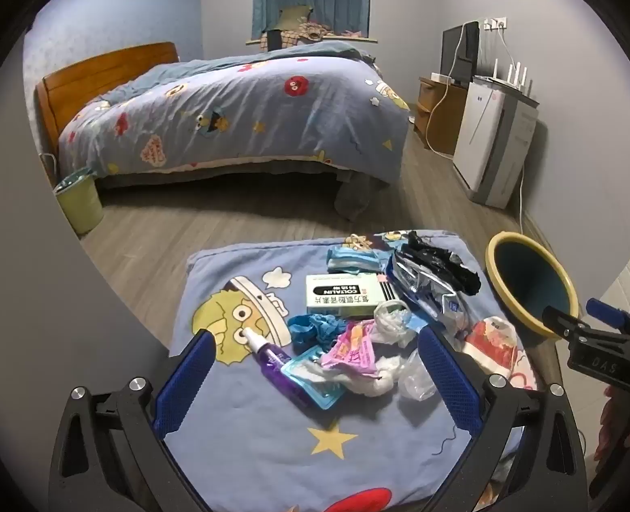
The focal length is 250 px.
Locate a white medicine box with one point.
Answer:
(345, 295)

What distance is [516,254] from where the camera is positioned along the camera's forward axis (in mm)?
437

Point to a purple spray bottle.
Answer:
(273, 359)

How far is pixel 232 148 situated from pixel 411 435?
91.1 cm

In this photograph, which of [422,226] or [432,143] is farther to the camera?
[432,143]

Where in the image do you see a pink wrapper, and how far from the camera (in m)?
(356, 351), 0.262 m

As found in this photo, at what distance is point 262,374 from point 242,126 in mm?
764

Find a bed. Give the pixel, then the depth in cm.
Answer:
[236,118], 72.8 cm

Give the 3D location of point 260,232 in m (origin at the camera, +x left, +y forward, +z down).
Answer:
(0.184, 0.827, -0.079)

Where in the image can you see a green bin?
(80, 203)

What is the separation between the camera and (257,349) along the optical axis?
0.28 m

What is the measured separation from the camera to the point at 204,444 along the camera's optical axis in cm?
20.6

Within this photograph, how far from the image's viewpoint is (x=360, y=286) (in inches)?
13.73

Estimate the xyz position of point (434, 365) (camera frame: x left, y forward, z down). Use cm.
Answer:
(-5.1, 9.1, 4.7)

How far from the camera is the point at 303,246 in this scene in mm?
432

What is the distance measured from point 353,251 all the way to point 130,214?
1.10 m

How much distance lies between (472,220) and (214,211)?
1069 mm

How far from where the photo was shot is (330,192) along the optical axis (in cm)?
101.0

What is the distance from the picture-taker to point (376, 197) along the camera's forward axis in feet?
3.26

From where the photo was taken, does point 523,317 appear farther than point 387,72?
No

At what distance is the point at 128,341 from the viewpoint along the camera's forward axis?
0.908 feet

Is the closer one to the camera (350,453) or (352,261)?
(350,453)

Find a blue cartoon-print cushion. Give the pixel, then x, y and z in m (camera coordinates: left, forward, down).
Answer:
[252,430], at (0.072, 0.228, 0.199)
